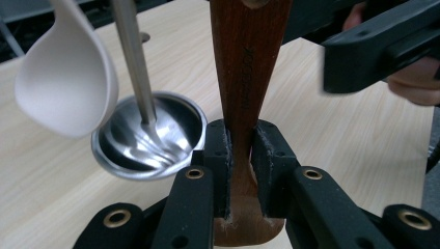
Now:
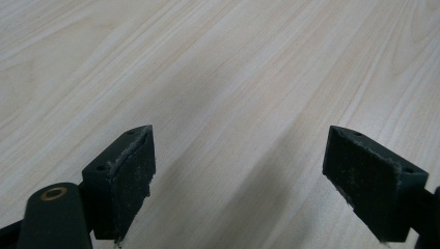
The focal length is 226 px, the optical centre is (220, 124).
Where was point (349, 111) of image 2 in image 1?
out of view
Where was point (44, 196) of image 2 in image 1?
on the gripper
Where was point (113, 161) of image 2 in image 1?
on the gripper
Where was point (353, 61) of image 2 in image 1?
out of view
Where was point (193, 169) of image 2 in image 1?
out of view
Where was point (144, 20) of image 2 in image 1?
out of view
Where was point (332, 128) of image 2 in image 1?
on the gripper
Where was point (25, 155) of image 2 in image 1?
out of view
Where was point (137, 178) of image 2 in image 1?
on the gripper
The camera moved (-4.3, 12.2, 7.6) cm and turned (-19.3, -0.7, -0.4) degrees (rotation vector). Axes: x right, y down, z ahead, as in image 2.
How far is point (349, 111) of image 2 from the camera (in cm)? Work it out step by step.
Same point in image 1: out of view, so can't triangulate
Depth ≈ 14.0 cm
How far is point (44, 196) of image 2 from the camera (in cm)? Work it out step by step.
Same point in image 1: it moves with the camera, so can't triangulate
Depth ≈ 6.0 cm
